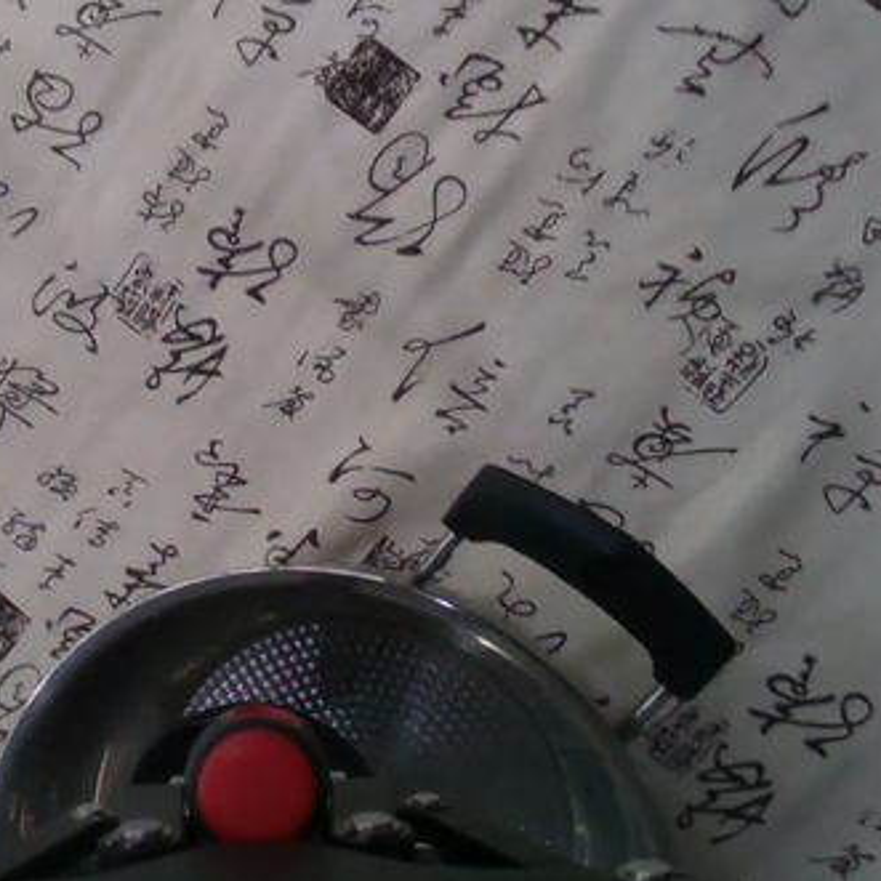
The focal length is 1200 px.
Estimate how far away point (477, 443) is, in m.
0.515
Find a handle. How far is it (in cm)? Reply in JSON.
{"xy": [509, 515], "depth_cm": 41.0}
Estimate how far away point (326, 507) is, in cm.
53.7
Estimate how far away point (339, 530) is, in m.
0.536
